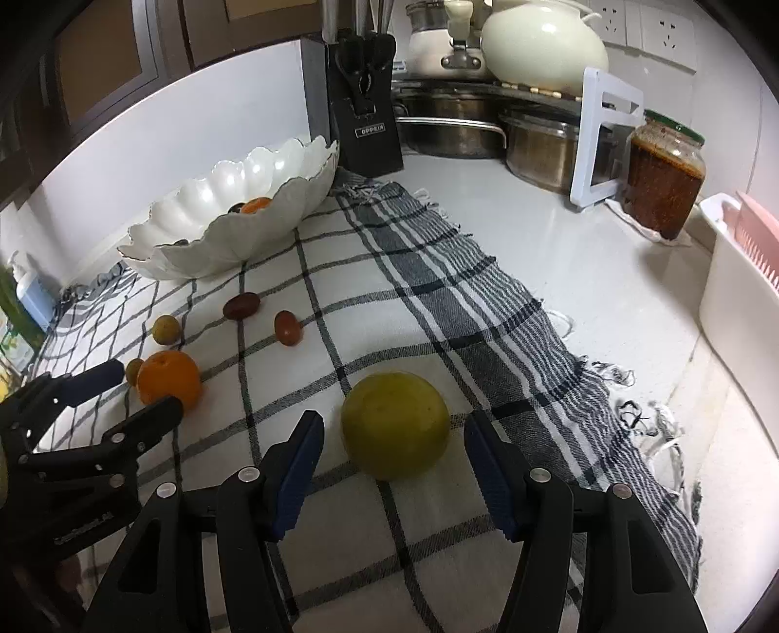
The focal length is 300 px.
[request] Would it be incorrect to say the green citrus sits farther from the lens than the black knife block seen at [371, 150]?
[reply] Yes.
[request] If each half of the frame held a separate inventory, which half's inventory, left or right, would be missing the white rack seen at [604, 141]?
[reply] Left.
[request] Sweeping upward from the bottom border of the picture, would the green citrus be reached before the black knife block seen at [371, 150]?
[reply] Yes.
